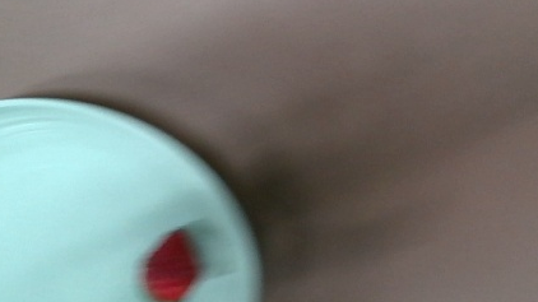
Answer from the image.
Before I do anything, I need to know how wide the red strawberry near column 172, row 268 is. 2.7cm
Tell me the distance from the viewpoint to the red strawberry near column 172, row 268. 25.7cm
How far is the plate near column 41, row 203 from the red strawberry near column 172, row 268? 7.8cm
